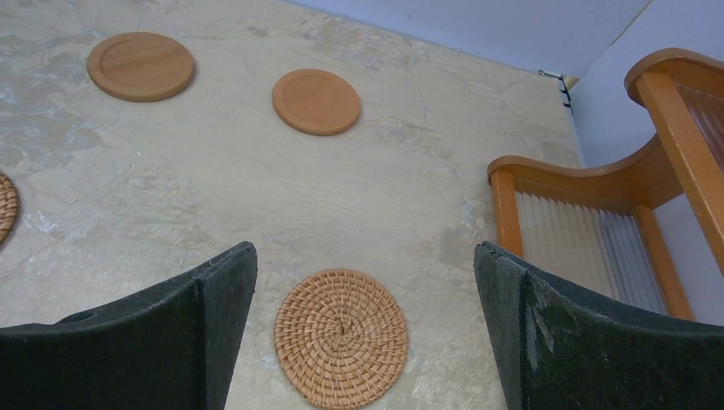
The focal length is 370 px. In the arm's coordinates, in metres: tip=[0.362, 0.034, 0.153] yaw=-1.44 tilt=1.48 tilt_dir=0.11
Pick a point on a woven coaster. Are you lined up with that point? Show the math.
Woven coaster: at (340, 330)
Going straight down, the gripper lands at: (324, 338)
Gap right in the picture ≈ 0.011 m
Gap up in the picture ≈ 0.007 m
Picture right, in the arm's axes = (cos(yaw), sin(yaw)) = (cos(-1.44), sin(-1.44)) = (0.130, -0.991)
Picture up, in the arm's axes = (-sin(yaw), cos(yaw)) = (0.991, 0.130)
Move = gap right × picture right + gap up × picture up = 0.011 × (0.130, -0.991) + 0.007 × (0.991, 0.130) = (0.008, -0.010) m
New position = tip + move = (0.362, 0.034) + (0.008, -0.010) = (0.370, 0.024) m
Distance to move = √(0.008² + (-0.010)²) = 0.013 m
Lined up (within 0.02 m)? 0.013 < 0.02, so yes
